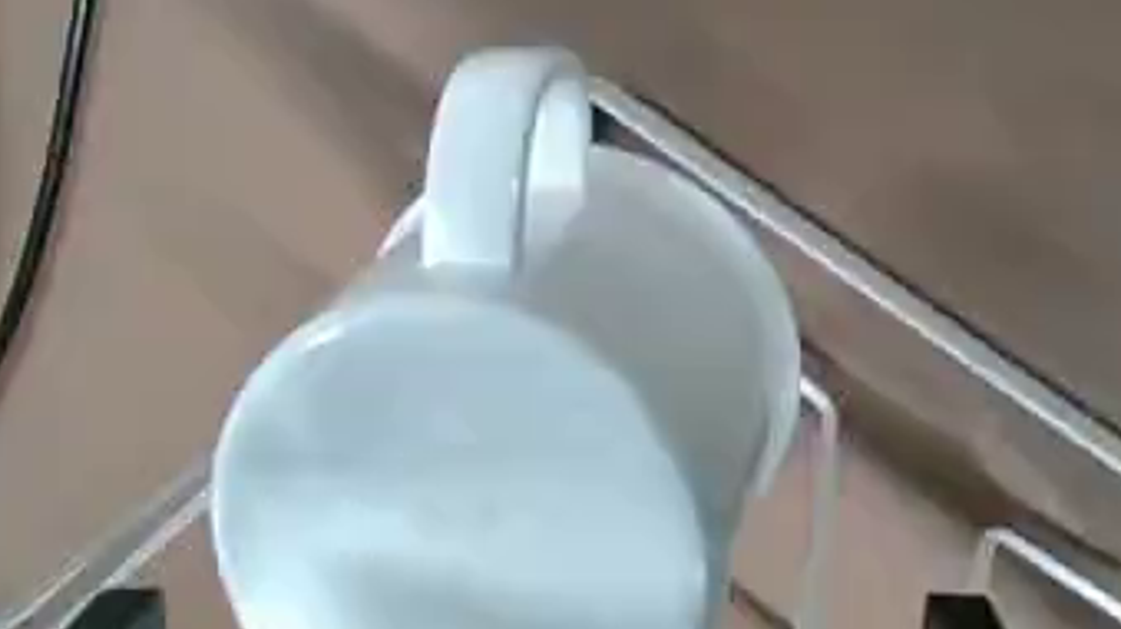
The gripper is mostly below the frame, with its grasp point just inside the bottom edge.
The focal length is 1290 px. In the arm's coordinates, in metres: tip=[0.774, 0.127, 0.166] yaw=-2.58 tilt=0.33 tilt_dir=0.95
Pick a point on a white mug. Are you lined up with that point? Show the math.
White mug: pixel (500, 494)
Spot straight below the gripper: (552, 613)
Offset right in the image ≈ -0.006 m
Offset up in the image ≈ 0.015 m
Image right, in the arm's axes = (cos(yaw), sin(yaw)) = (cos(-2.58), sin(-2.58)) = (-0.846, -0.533)
Image up, in the arm's axes = (-sin(yaw), cos(yaw)) = (0.533, -0.846)
Move = offset right × image right + offset up × image up = -0.006 × (-0.846, -0.533) + 0.015 × (0.533, -0.846) = (0.013, -0.009) m
New position = tip + move = (0.774, 0.127) + (0.013, -0.009) = (0.787, 0.118) m
Distance to move = √(0.013² + (-0.009)²) = 0.016 m
Lined up (within 0.02 m)? 0.016 < 0.02, so yes
